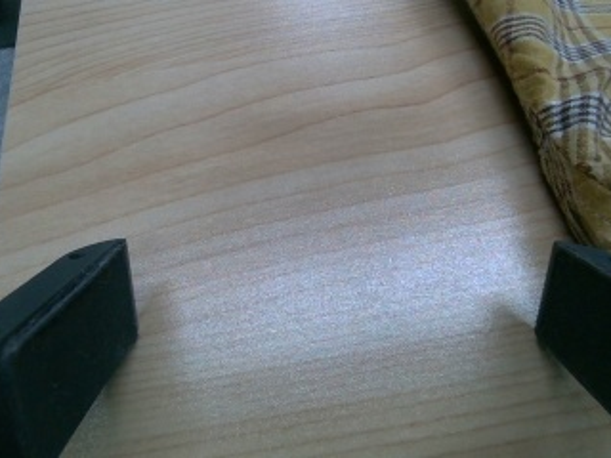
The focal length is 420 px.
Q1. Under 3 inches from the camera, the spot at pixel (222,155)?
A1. no

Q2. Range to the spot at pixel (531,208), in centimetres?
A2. 11.1 centimetres

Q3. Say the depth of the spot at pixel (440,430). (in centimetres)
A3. 8.7 centimetres

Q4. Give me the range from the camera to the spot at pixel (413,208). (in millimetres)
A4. 111 millimetres

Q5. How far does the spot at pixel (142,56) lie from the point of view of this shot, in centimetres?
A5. 13.6 centimetres

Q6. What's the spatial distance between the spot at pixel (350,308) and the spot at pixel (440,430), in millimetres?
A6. 32 millimetres

